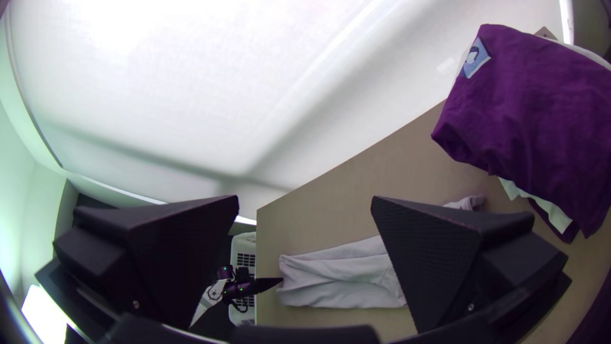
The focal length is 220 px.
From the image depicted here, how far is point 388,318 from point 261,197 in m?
0.80

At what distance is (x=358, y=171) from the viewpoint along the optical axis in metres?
0.54

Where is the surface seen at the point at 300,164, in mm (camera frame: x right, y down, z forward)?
(-21, 66, 776)

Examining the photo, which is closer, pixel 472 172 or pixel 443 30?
pixel 472 172

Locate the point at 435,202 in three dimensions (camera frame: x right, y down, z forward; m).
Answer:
(0.243, 0.107, 0.349)

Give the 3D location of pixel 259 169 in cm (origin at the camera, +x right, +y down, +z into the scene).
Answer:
(-17.0, 8.5, 79.5)

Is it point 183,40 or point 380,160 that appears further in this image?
point 380,160

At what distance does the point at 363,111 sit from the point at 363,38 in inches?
8.47

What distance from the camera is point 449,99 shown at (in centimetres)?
24.6

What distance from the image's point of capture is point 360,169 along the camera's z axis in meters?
0.54

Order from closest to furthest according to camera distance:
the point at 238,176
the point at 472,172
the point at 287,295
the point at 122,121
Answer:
the point at 472,172 → the point at 122,121 → the point at 287,295 → the point at 238,176

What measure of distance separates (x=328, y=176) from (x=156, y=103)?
1.720 feet

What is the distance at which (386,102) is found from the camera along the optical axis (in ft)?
1.72

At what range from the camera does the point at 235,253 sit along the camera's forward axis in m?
1.18

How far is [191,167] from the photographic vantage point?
751 mm

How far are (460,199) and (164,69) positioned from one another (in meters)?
0.64

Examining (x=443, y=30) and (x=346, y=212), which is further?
(x=346, y=212)

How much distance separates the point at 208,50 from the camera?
0.37 meters

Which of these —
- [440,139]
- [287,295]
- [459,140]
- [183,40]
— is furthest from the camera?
[287,295]

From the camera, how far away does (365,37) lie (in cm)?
37.6

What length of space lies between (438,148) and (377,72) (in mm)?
209

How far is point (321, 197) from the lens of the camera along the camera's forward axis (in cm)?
63.3

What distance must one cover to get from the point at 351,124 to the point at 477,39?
420 millimetres
